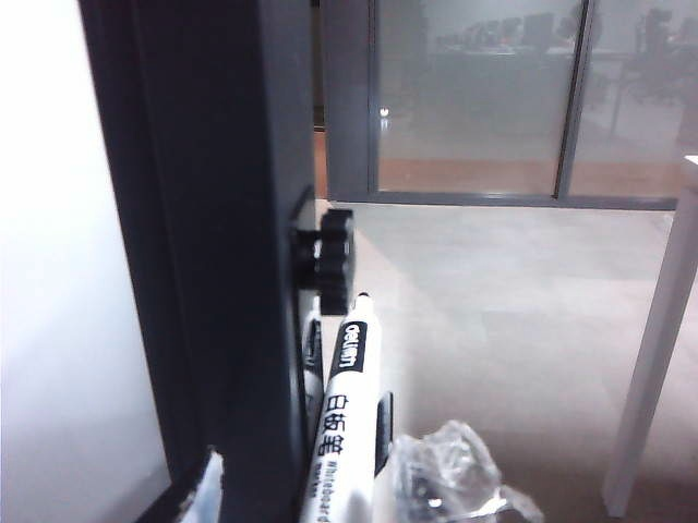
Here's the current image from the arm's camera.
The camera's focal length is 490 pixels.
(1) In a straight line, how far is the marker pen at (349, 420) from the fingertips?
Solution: 2.2 centimetres.
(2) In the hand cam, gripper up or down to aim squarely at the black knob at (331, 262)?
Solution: Up.
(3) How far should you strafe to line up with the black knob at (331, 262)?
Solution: Right: 0.4 centimetres.
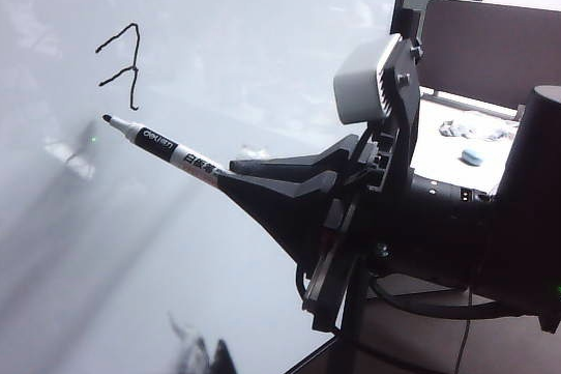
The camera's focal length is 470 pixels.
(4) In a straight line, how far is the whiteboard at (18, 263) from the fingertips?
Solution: 27.6 centimetres.
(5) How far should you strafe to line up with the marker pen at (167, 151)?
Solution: Left: 4.9 centimetres.
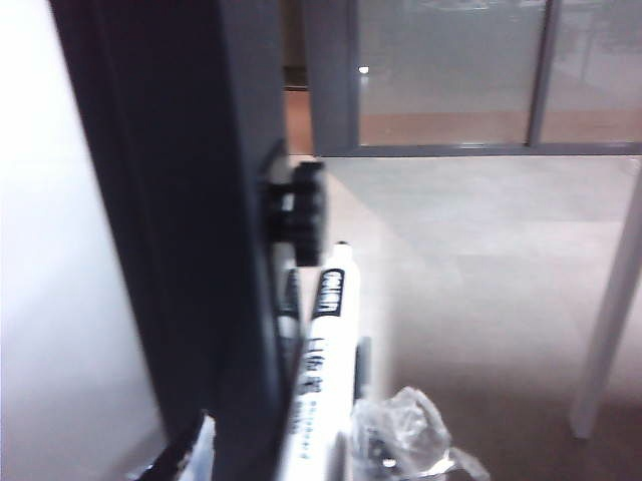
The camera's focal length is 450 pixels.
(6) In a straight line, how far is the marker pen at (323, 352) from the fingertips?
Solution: 2.3 centimetres.
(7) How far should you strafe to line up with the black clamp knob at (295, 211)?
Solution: Right: 0.3 centimetres.
